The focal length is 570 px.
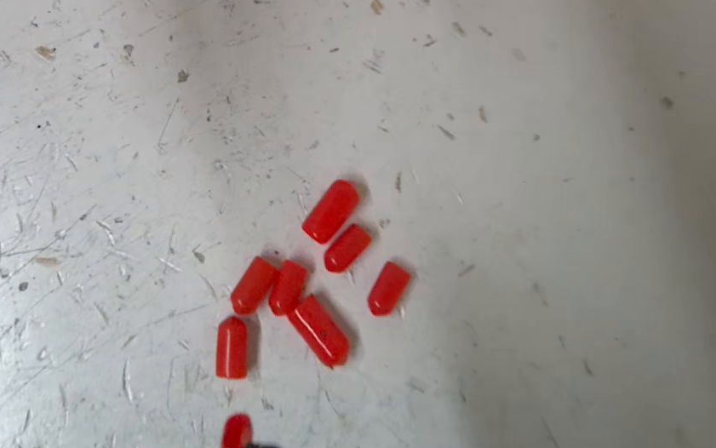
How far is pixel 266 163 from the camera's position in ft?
0.69

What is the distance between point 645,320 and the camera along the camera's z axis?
23.6 centimetres

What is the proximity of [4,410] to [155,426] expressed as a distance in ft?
0.18

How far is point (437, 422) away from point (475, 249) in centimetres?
5.8

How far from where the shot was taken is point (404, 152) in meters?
0.22

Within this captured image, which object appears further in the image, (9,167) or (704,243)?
(704,243)

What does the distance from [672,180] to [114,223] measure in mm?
204

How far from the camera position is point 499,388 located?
0.22 metres

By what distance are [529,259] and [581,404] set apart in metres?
0.05

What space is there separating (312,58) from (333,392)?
0.372 ft

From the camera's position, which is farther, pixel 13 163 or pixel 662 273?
pixel 662 273

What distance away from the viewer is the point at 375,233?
217 mm

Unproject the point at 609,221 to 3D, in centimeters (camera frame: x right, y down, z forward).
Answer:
(8.6, -0.3, 23.6)

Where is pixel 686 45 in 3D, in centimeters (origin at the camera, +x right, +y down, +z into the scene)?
(11.9, -6.5, 24.9)

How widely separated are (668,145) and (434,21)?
9.5 centimetres

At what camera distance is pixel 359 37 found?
0.22m

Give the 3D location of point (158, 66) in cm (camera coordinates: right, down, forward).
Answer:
(-7.5, -5.6, 20.3)

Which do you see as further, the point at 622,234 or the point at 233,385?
the point at 622,234

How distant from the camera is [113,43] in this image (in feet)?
0.65

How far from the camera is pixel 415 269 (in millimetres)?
219

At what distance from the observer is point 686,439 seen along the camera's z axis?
236 millimetres
